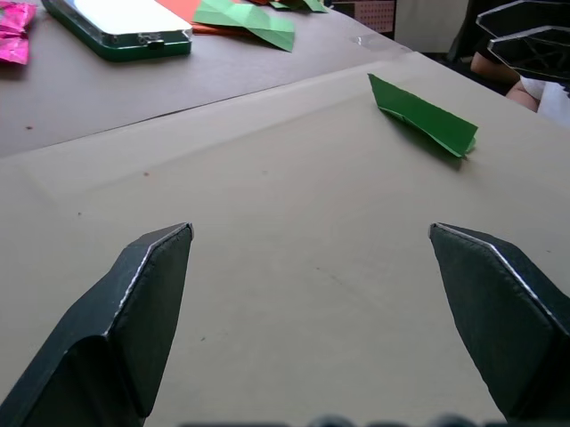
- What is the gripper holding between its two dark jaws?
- Nothing
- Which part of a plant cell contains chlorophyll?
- The chloroplast
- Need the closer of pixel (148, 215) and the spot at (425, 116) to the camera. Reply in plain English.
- Pixel (148, 215) is in front.
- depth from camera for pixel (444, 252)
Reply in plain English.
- I'd estimate 9.6 centimeters.
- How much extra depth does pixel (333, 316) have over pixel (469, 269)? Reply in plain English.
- 12.4 centimeters behind.
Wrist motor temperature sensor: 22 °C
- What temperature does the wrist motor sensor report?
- 22 °C
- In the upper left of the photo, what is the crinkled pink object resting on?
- The crinkled pink object is on the grey tabletop.
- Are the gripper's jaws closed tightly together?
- No, they are apart.
